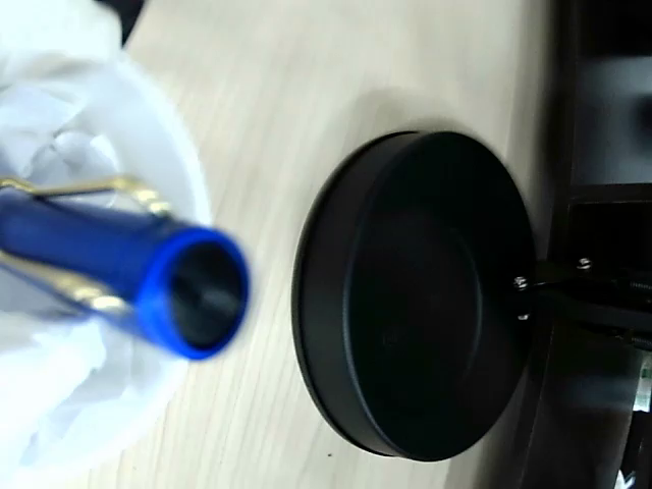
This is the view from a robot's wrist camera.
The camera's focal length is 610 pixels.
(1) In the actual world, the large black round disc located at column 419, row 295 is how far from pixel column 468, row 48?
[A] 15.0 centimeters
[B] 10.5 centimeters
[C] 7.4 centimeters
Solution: A
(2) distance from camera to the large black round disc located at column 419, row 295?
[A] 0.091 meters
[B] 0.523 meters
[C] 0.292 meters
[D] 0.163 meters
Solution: C
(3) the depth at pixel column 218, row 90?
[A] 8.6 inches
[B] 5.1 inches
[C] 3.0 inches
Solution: A
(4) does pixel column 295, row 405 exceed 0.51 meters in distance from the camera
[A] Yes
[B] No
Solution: B
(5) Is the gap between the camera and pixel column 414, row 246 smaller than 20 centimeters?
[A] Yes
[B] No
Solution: B
